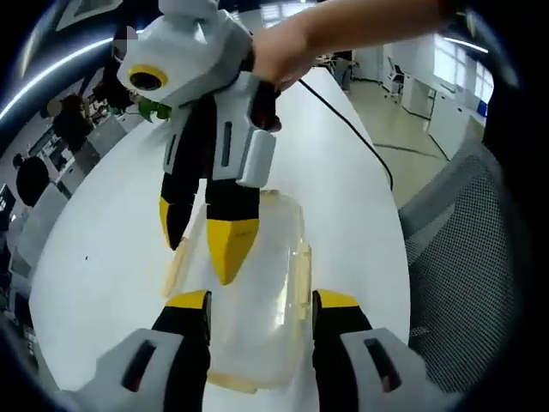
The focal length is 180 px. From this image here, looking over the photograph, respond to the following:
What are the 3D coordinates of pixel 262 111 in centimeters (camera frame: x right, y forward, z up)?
(-0.4, 9.7, 5.7)

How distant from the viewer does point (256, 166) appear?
9.7 cm

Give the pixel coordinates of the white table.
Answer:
(111,257)

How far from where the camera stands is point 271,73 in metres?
0.099

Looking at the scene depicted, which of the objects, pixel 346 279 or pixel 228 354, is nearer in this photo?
pixel 228 354

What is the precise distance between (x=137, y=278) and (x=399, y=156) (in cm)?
200.2

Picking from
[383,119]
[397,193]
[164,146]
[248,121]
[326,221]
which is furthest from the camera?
[383,119]

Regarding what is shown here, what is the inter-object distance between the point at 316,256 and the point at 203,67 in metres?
0.213

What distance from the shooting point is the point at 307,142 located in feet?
1.218

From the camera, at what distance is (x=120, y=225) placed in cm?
29.5

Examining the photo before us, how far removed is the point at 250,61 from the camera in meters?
0.092

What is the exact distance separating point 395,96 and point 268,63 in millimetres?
4004

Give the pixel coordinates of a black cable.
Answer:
[344, 118]

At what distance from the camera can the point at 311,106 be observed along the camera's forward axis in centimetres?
51.4

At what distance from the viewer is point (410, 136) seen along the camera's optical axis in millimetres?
1629

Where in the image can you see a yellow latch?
(175, 268)

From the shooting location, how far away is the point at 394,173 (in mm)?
1281

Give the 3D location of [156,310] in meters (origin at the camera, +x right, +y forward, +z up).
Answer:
(-0.154, 0.181, -0.139)

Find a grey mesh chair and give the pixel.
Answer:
(463, 257)

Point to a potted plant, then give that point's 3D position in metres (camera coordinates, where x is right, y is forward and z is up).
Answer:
[150,107], at (-0.389, 0.430, 0.325)

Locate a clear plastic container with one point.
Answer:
(258, 293)

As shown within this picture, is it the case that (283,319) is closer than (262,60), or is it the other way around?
(262,60)

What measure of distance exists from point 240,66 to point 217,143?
0.170ft
